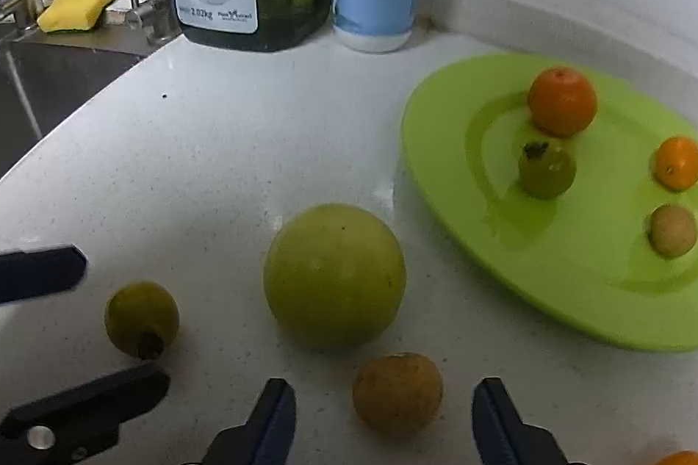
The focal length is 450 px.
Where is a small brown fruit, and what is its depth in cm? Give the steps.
Pixel: (395, 389)
Endpoints: (353, 395), (441, 395)
Span in pixels = 441 - 353 = 88 px
Actual span ~ 2.7 cm
Depth = focal length * actual span / span in pixels = 450 * 2.7 / 88 = 13.8 cm
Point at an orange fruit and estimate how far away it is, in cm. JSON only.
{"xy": [562, 101], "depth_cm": 22.6}
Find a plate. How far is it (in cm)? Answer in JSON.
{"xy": [579, 253], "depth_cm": 19.4}
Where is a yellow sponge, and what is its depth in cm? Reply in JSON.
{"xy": [76, 8], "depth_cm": 34.5}
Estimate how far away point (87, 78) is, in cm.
36.9
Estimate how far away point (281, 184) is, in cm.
21.2
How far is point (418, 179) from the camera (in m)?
0.192
